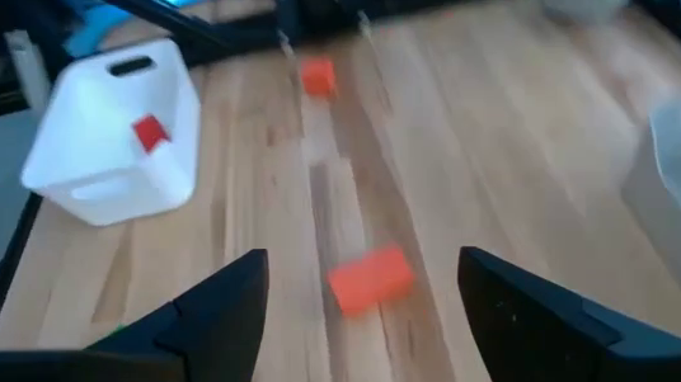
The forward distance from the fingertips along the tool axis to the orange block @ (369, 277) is 17.7 cm.
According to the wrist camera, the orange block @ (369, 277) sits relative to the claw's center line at 11.5 cm down.
